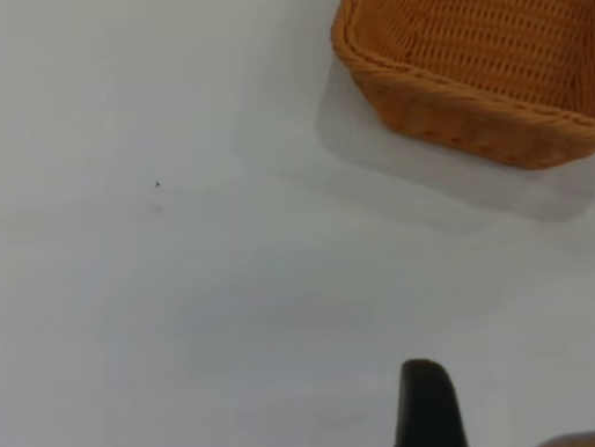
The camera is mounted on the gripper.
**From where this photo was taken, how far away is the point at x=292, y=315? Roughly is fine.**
Somewhere near 45 cm.

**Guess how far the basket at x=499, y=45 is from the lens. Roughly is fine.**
54 cm or so.

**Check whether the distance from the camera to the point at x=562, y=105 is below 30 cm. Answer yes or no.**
no

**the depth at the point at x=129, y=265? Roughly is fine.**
I'd say 47 cm.

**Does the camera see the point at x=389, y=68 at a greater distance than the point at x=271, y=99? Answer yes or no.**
no

